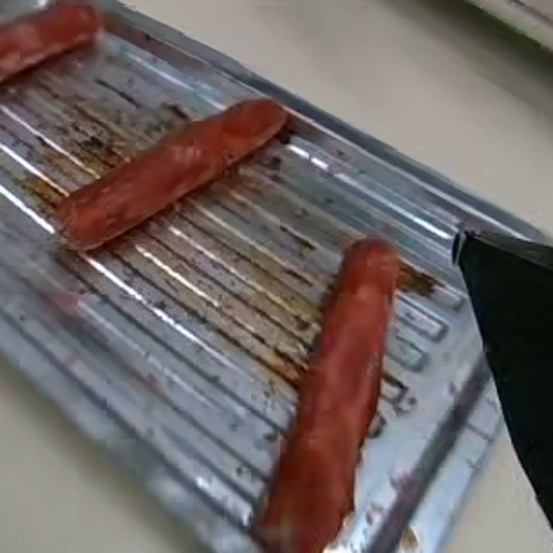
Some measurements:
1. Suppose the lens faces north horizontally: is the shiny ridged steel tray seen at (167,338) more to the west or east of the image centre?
west
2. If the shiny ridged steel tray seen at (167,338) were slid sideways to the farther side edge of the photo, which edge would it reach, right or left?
right
